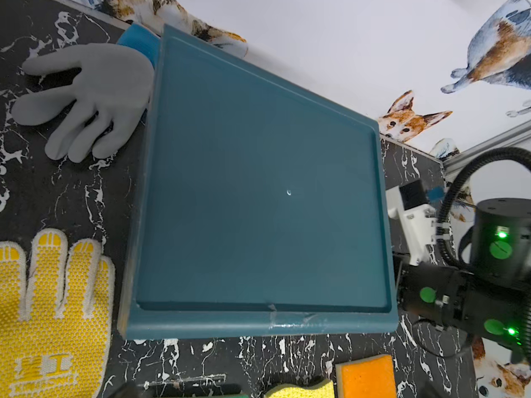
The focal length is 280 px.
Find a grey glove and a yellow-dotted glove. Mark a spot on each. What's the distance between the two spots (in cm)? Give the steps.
Grey glove: pixel (110, 88), depth ≈ 35.4 cm
Yellow-dotted glove: pixel (34, 387), depth ≈ 26.6 cm
Offset across the image ≈ 30.7 cm
Depth offset = 35.4 - 26.6 = 8.8 cm
Total distance = √(offset across the image² + depth offset²) = √(30.7² + 8.8²) = 31.9 cm
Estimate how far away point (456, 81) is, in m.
0.556
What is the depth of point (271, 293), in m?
0.180
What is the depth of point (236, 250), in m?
0.173
